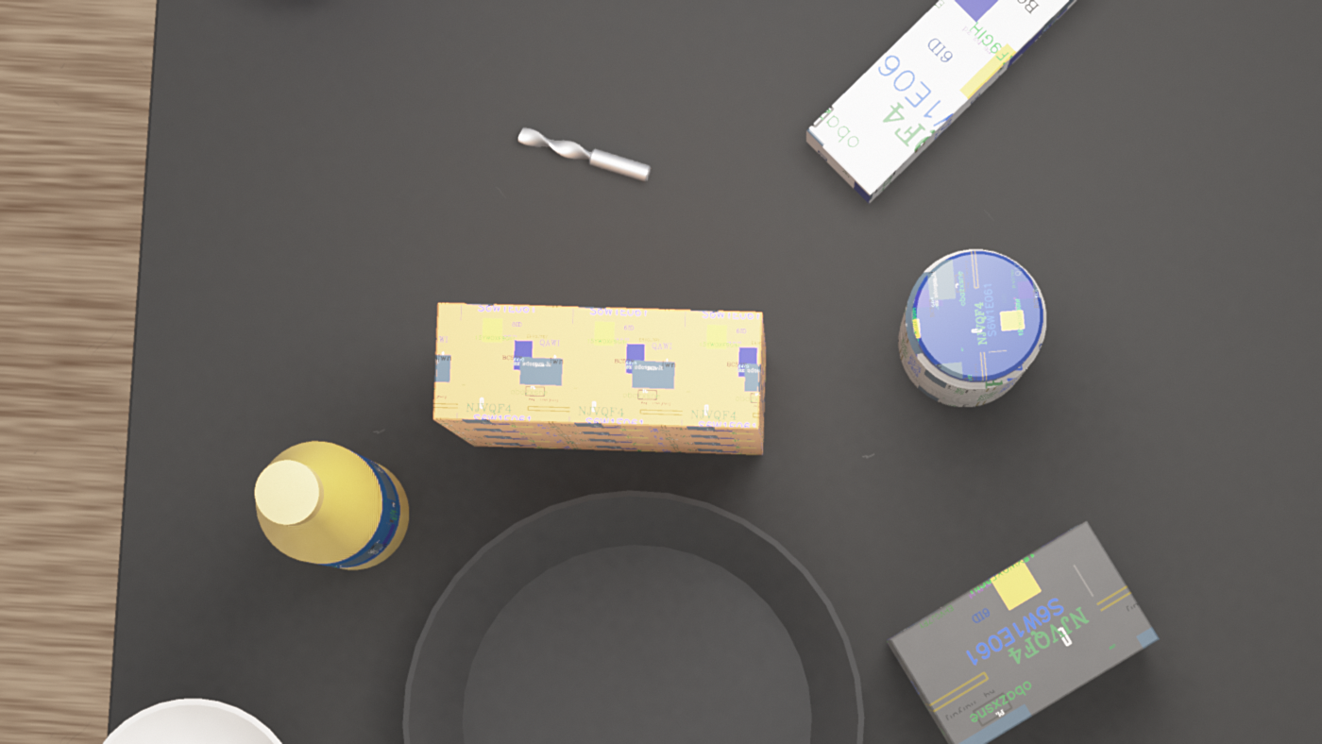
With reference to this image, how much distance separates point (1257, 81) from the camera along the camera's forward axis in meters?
1.762

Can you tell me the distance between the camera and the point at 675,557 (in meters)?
1.748

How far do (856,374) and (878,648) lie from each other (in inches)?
5.78

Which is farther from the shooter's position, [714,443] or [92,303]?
[92,303]

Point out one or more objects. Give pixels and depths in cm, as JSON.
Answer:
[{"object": "jar", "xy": [971, 328], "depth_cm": 161.3}]

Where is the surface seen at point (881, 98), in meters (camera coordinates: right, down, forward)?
(0.117, -0.144, 1.732)

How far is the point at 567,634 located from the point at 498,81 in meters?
0.302

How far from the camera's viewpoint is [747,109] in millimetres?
1772

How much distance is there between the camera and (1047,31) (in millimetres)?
1769

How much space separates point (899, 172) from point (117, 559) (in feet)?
2.979

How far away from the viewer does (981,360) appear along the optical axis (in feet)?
5.288

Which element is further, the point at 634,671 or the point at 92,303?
the point at 92,303

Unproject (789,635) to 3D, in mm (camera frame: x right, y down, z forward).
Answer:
(69, 140, 1742)

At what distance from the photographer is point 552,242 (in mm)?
1770

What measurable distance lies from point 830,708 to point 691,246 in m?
0.259

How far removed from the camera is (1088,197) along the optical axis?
1760mm

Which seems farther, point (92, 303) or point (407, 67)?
point (92, 303)

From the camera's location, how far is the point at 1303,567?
1.738 metres
